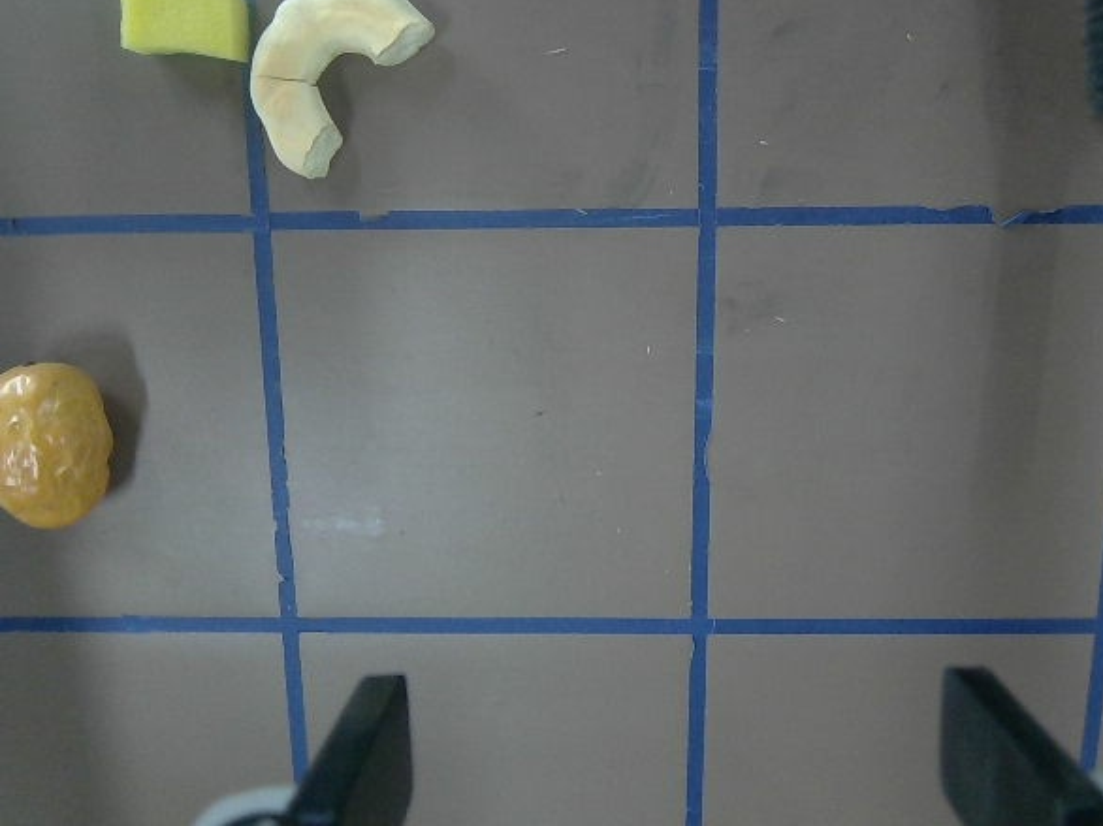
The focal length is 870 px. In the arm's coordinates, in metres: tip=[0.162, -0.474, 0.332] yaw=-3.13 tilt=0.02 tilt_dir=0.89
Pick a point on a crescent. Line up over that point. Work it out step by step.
Crescent: at (322, 55)
Where the gripper would land: (640, 407)
Offset right in the picture ≈ -0.160 m
Offset up in the picture ≈ 0.191 m
Picture right, in the arm's axes = (cos(yaw), sin(yaw)) = (cos(-3.13), sin(-3.13)) = (-1.000, -0.012)
Picture up, in the arm's axes = (-sin(yaw), cos(yaw)) = (0.012, -1.000)
Move = offset right × picture right + offset up × picture up = -0.160 × (-1.000, -0.012) + 0.191 × (0.012, -1.000) = (0.162, -0.189) m
New position = tip + move = (0.162, -0.474) + (0.162, -0.189) = (0.324, -0.663) m
Length of the move = √(0.162² + (-0.189)²) = 0.249 m
Lined up before the move (within 0.02 m)? 0.249 ≥ 0.02, so no
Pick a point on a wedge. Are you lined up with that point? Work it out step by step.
Wedge: at (179, 0)
Where the gripper would land: (640, 407)
Offset right in the picture ≈ -0.228 m
Offset up in the picture ≈ 0.218 m
Picture right, in the arm's axes = (cos(yaw), sin(yaw)) = (cos(-3.13), sin(-3.13)) = (-1.000, -0.012)
Picture up, in the arm's axes = (-sin(yaw), cos(yaw)) = (0.012, -1.000)
Move = offset right × picture right + offset up × picture up = -0.228 × (-1.000, -0.012) + 0.218 × (0.012, -1.000) = (0.231, -0.215) m
New position = tip + move = (0.162, -0.474) + (0.231, -0.215) = (0.393, -0.689) m
Length of the move = √(0.231² + (-0.215)²) = 0.316 m
Lined up (within 0.02 m)? 0.316 ≥ 0.02, so no
